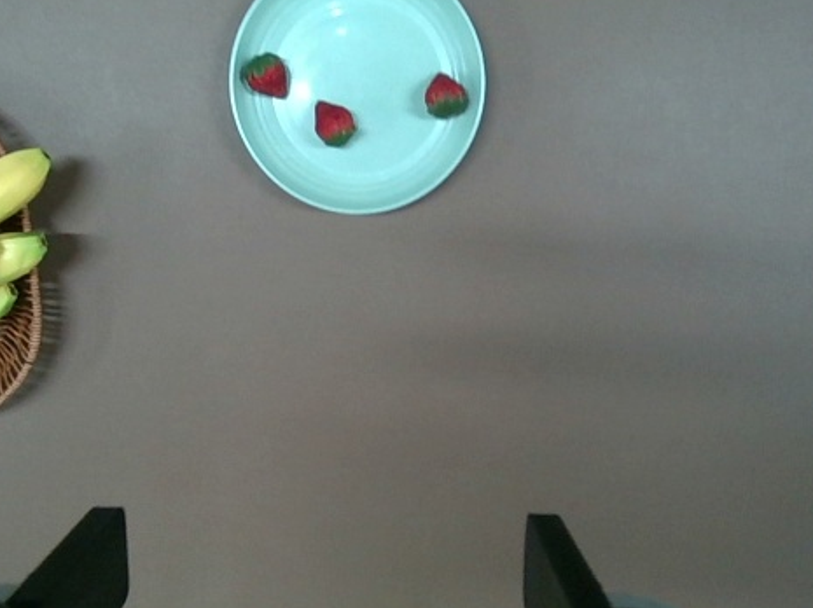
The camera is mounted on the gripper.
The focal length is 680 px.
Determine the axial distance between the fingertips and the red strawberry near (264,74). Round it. Around 0.37 m to go.
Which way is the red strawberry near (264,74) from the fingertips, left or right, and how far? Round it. Roughly 0.07 m to the left for the red strawberry near (264,74).
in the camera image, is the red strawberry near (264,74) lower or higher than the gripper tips In the camera image, the red strawberry near (264,74) appears higher than the gripper tips.
